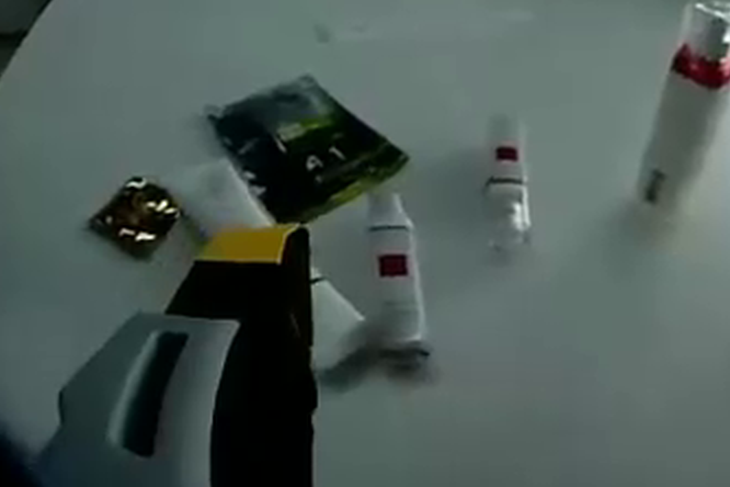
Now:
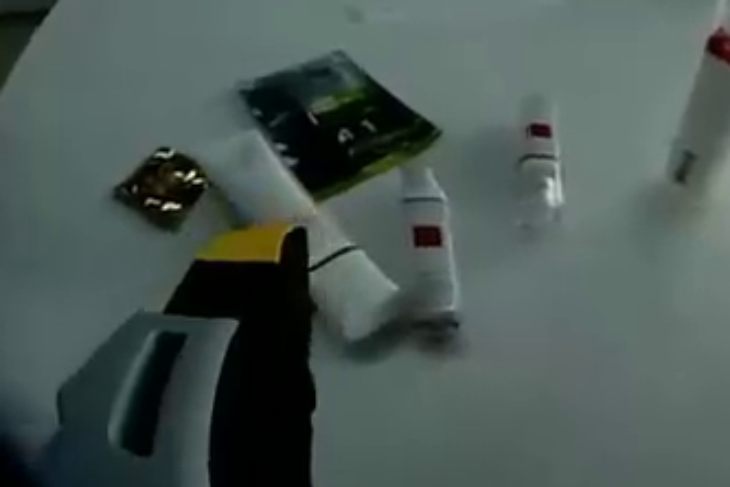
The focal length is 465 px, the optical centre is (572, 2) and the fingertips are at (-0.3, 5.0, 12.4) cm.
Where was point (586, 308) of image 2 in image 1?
[557, 330]
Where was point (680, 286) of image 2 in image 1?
[653, 304]
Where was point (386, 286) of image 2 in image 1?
[353, 316]
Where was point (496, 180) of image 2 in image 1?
[465, 204]
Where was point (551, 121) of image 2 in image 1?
[518, 143]
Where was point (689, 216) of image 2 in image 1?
[661, 232]
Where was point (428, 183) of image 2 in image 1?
[395, 210]
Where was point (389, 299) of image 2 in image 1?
[355, 329]
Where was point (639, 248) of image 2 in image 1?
[611, 267]
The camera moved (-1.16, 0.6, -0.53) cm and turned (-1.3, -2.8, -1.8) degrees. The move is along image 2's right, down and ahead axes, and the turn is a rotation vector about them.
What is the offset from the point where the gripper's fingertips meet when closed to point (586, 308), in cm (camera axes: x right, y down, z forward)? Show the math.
Match in image 1: (557, 330)
Lens distortion: too large to triangulate
Depth ~ 21.9 cm
Right of the camera ~ 0.8 cm
Down from the camera ~ 17.1 cm
From the fingertips = (right, down, depth) - fingertips = (0.8, 17.1, 21.9) - (-0.3, 5.0, 12.4) = (1.1, 12.1, 9.5) cm
Between the fingers? no
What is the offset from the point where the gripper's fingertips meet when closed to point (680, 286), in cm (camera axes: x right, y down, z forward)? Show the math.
Match in image 1: (653, 304)
Lens distortion: too large to triangulate
Depth ~ 24.1 cm
Right of the camera ~ 6.6 cm
Down from the camera ~ 17.4 cm
From the fingertips = (right, down, depth) - fingertips = (6.6, 17.4, 24.1) - (-0.3, 5.0, 12.4) = (6.9, 12.4, 11.7) cm
Between the fingers? no
